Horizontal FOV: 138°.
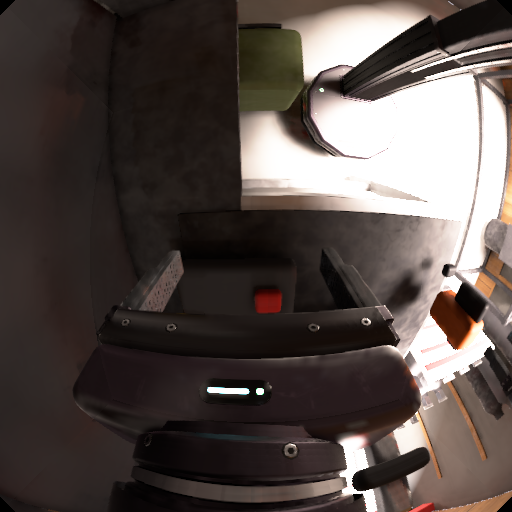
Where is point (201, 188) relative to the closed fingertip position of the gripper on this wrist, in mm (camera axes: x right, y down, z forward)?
(-107, -142, 247)

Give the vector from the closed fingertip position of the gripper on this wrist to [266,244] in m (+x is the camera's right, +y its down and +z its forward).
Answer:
(0.027, -0.028, 0.295)

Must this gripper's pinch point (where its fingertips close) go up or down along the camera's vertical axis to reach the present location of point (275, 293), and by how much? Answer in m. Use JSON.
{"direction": "down", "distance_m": 0.071}

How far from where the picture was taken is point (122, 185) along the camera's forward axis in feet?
1.314

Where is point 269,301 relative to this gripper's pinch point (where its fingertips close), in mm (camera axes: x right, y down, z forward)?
(32, 88, 254)

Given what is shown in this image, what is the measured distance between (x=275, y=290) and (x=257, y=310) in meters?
0.058

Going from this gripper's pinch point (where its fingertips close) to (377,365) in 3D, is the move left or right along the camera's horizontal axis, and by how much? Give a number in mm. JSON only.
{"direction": "right", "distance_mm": 41}

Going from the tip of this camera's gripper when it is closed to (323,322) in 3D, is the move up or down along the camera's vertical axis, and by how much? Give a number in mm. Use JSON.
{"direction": "down", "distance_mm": 20}

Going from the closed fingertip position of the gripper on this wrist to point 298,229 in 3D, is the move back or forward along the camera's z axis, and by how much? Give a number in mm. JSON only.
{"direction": "forward", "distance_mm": 278}

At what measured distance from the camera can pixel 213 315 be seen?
0.076 metres

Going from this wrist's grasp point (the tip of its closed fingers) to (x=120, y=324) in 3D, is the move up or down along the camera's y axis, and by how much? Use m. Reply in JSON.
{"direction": "down", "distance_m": 0.024}

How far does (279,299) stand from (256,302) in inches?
1.85

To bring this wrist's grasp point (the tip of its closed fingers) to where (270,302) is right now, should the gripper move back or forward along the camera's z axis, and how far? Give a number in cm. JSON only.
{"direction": "forward", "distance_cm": 25.5}

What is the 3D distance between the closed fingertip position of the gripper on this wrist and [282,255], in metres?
0.313

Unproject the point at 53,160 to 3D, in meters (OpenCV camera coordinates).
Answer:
(-0.333, -0.157, 0.208)

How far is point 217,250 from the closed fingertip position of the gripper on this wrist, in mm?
313

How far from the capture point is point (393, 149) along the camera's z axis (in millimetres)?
1069

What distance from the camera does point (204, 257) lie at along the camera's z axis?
1.555 ft

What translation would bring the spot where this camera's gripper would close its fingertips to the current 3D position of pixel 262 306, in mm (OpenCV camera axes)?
(18, 100, 260)

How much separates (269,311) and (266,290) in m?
0.048
